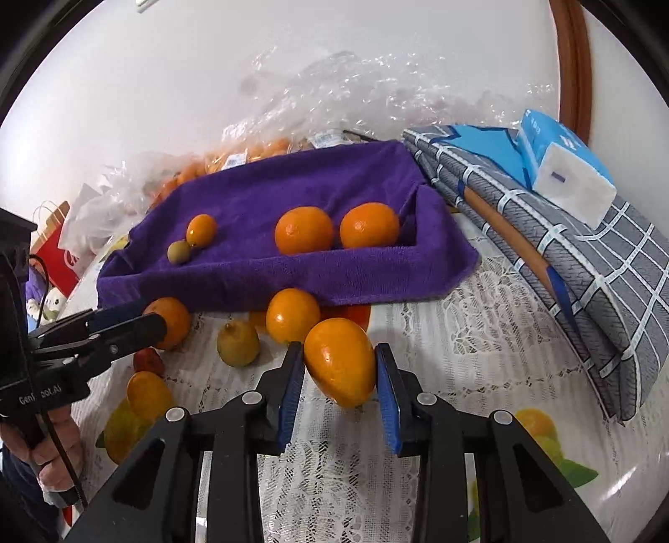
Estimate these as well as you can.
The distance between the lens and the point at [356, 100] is 33.0 cm.
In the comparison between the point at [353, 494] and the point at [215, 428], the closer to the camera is the point at [215, 428].
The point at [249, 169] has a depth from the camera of 30.3 cm.
